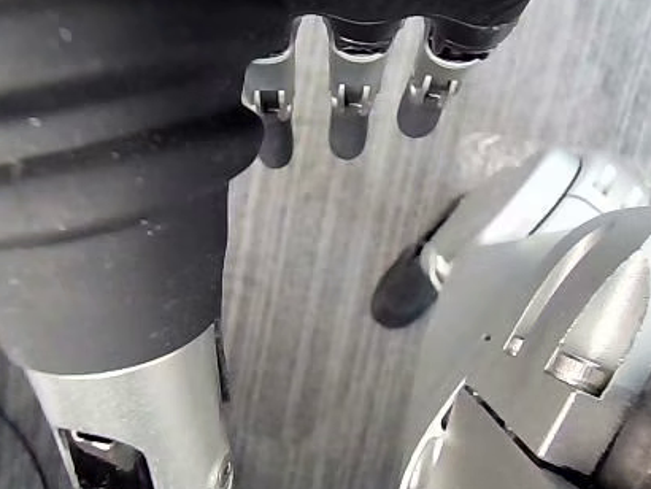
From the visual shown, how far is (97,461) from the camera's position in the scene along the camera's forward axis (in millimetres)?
62

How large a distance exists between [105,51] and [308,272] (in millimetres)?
576

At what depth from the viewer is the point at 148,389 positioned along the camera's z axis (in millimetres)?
59

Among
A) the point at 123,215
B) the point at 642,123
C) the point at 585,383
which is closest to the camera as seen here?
the point at 123,215

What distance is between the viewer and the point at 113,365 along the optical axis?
5.7 cm

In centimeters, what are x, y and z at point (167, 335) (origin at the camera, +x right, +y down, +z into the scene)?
(-2.0, 1.2, 5.9)

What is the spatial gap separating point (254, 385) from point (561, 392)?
0.593 metres

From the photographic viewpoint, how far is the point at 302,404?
0.634 metres

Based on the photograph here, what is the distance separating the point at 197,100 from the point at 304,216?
1.845 ft

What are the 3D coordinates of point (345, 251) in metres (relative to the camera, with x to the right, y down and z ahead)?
(0.024, 0.010, 0.608)

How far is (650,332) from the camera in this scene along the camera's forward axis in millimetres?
92

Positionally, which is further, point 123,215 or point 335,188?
point 335,188

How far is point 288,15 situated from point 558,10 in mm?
576

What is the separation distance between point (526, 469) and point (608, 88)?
556mm

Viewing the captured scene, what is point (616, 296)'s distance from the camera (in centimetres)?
9.6

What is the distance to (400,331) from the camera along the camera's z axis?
59.8cm

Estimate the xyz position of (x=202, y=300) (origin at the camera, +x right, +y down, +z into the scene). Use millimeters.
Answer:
(-17, 8, 63)

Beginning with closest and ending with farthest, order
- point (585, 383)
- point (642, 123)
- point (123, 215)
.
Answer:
point (123, 215), point (585, 383), point (642, 123)

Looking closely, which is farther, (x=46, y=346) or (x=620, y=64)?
(x=620, y=64)

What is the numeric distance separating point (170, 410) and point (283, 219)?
56.6 centimetres

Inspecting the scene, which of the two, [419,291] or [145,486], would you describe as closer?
[145,486]

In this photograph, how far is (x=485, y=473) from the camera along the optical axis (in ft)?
0.393

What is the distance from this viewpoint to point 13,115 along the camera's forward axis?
4.5 centimetres
